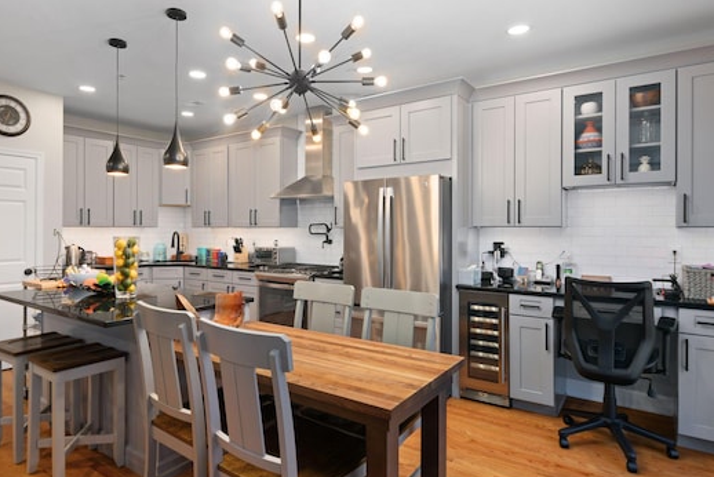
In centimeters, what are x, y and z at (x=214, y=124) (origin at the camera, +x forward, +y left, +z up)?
(595, 186, 147)

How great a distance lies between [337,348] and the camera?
86.9 inches

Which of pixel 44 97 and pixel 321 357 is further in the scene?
pixel 44 97

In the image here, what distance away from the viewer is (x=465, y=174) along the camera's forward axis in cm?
406

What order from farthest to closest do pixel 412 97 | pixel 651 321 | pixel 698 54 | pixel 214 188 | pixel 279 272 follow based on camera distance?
pixel 214 188, pixel 279 272, pixel 412 97, pixel 698 54, pixel 651 321

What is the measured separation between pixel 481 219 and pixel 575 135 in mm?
959

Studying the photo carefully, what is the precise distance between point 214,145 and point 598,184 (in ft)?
15.1

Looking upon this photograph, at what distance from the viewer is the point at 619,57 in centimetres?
361

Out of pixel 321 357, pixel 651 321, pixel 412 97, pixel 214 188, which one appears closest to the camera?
pixel 321 357

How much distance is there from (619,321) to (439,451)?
1.49 meters

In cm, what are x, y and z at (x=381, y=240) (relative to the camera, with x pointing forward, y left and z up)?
(399, -20, -2)

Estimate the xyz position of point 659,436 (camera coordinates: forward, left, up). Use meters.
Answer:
(2.95, -1.93, -1.27)

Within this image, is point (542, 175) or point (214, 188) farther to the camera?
point (214, 188)

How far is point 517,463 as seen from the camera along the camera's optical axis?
270 centimetres

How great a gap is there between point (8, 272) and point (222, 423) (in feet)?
11.7

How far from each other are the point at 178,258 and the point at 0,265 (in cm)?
236

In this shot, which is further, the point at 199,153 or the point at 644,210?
the point at 199,153

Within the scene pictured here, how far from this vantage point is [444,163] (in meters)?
4.00

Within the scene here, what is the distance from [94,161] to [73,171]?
0.27 metres

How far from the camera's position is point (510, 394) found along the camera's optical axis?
3580 millimetres

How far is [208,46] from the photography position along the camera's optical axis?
3.48m

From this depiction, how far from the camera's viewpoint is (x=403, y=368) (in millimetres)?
1918

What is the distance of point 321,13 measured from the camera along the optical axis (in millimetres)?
2982
